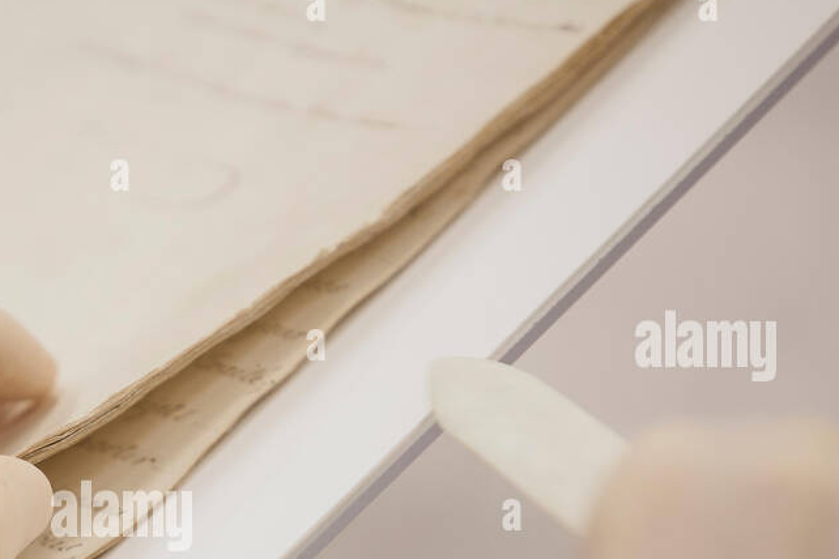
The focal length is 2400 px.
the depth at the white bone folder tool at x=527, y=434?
47.9 centimeters or so.

